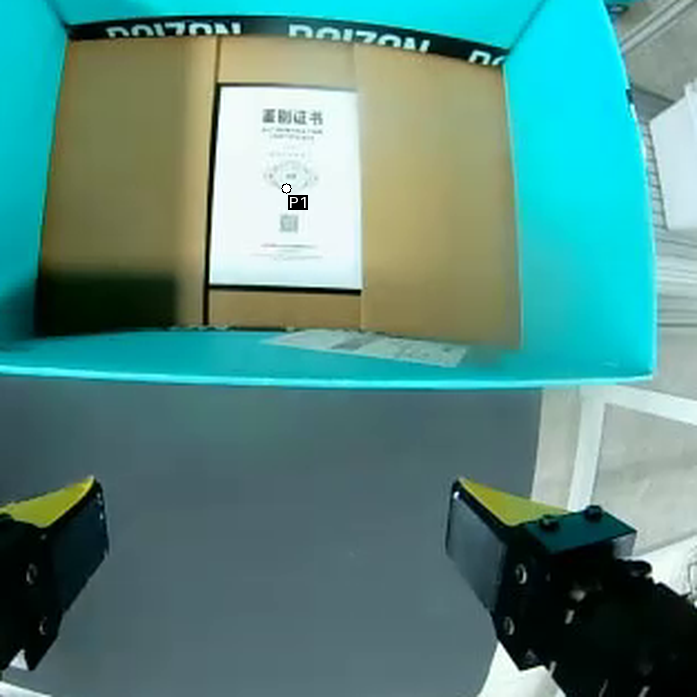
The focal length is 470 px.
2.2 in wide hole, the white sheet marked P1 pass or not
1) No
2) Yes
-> 1)
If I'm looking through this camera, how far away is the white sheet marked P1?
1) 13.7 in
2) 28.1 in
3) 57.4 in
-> 1)
